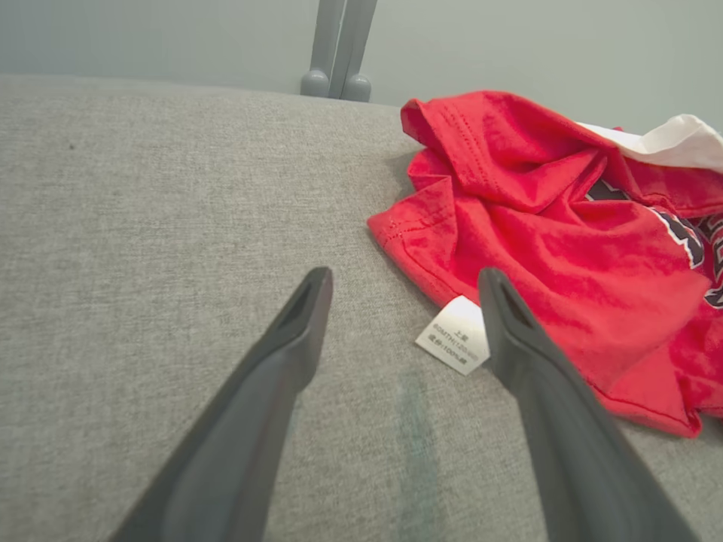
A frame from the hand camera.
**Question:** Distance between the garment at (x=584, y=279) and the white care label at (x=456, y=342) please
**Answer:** 0.07 m

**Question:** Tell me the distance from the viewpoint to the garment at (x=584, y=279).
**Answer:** 0.16 m

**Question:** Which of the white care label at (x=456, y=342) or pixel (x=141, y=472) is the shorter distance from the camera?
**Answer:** pixel (x=141, y=472)

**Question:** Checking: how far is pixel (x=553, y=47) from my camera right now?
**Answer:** 0.57 m

